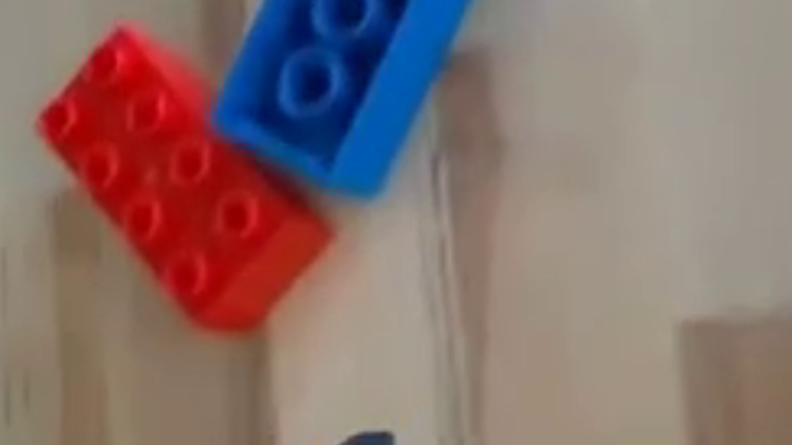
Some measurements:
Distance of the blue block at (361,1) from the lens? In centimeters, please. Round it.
21 cm.
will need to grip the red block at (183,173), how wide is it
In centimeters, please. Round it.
3 cm.
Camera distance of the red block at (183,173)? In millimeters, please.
212 mm.
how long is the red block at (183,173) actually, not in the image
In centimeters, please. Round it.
6 cm.
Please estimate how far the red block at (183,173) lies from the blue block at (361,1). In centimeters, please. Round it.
5 cm.
